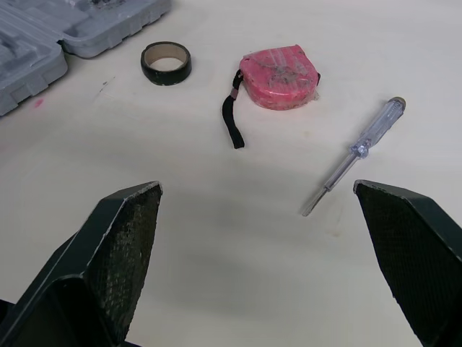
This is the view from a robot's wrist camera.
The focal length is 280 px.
- Find the true width of the black tape roll. Use centimetres. Roughly is fine. Spell it out.
- Four centimetres.
- camera to the black tape roll distance pls
Use centimetres. Roughly is fine. Spell it out.
- Twenty-five centimetres.
